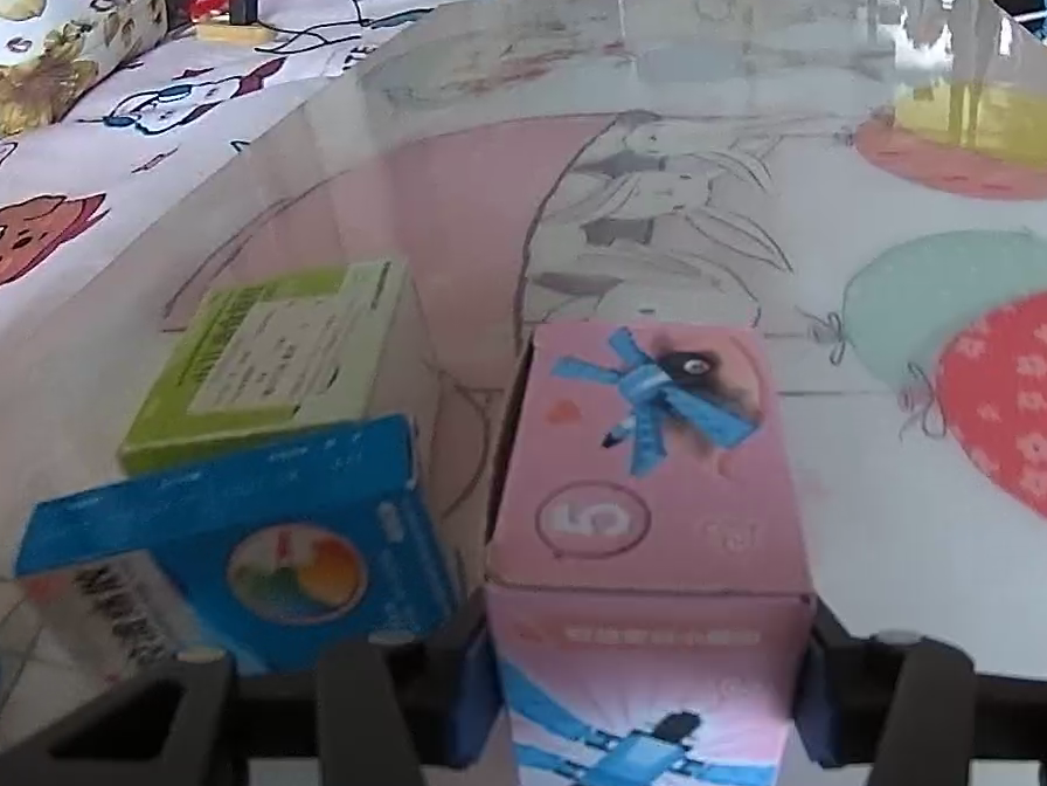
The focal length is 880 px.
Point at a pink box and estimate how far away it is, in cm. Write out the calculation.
Position in the image: (651, 601)
Endpoints: (487, 578), (809, 578)
Size in pixels = 809 - 487 = 322 px
Physical size ≈ 3.9 cm
Distance from the camera = focal length * physical size / size in pixels = 880 * 3.9 / 322 = 10.7 cm
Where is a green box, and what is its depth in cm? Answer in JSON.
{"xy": [313, 349], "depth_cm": 20.1}
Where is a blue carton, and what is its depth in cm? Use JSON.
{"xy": [288, 549], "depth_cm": 16.0}
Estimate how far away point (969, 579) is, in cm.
18.8
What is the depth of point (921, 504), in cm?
20.9
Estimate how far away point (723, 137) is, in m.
0.421
